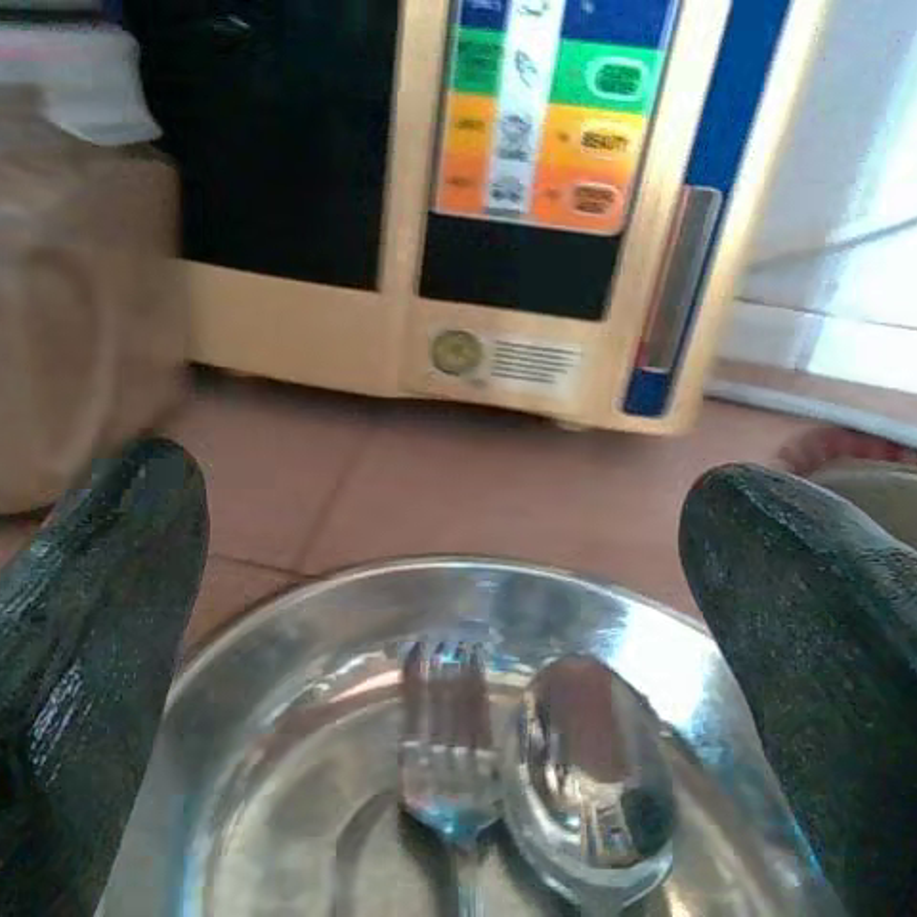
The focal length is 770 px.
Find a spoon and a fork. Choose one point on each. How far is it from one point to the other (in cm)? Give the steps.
Spoon: pixel (591, 812), depth ≈ 17.5 cm
Fork: pixel (449, 759), depth ≈ 18.8 cm
Difference across the image ≈ 3.2 cm
Depth difference = 18.8 - 17.5 = 1.3 cm
Total distance = sqrt(difference across the image^2 + depth difference^2) = sqrt(3.2^2 + 1.3^2) = 3.5 cm
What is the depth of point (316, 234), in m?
0.293
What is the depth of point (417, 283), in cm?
29.7
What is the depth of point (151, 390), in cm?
29.2
